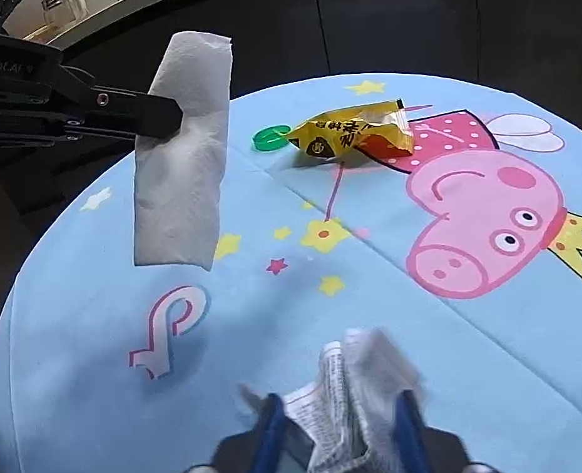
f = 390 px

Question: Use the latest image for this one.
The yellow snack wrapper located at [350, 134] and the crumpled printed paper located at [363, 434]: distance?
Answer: 22.9cm

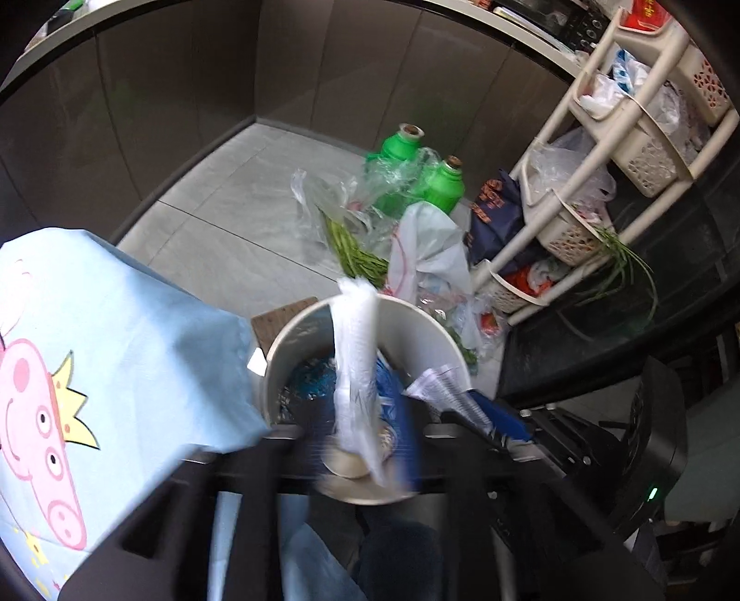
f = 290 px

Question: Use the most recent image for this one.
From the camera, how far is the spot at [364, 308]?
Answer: 11.8cm

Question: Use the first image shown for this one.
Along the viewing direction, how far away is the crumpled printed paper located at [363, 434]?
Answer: 10.0cm

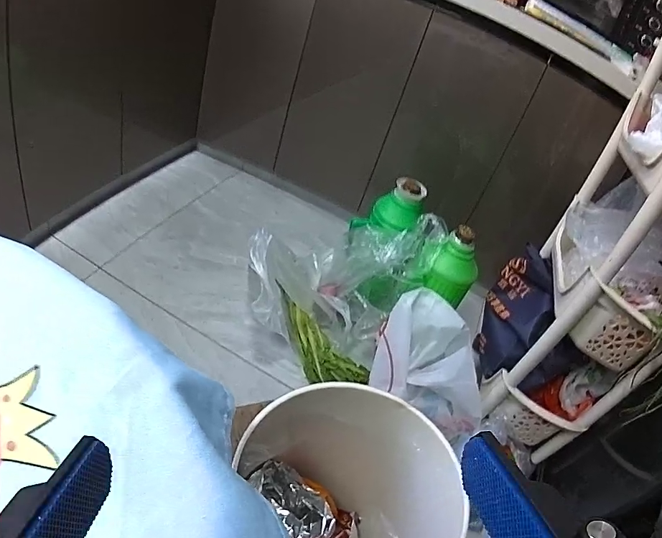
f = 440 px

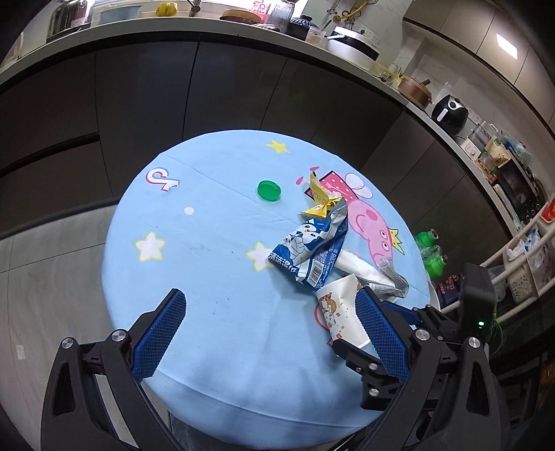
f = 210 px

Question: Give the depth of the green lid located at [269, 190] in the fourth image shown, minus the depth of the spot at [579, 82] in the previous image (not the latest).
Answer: -54.7cm

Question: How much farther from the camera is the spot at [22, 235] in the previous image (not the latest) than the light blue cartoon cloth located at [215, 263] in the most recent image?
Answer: 66.9cm

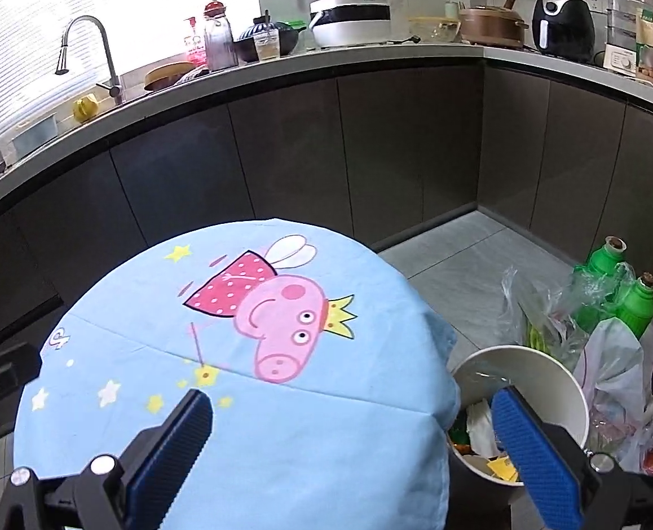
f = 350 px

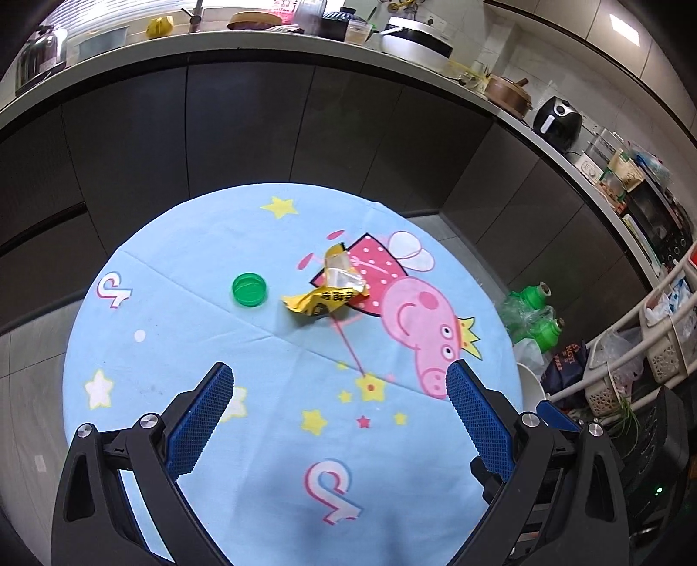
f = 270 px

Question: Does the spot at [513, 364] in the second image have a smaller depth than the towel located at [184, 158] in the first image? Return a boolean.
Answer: false

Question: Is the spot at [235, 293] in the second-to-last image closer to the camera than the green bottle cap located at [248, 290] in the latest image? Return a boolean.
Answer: false

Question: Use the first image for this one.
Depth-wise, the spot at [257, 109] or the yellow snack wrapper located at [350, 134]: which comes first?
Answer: the yellow snack wrapper located at [350, 134]

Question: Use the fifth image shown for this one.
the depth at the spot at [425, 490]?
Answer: 22.6cm

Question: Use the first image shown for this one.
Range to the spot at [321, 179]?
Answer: 28.7cm

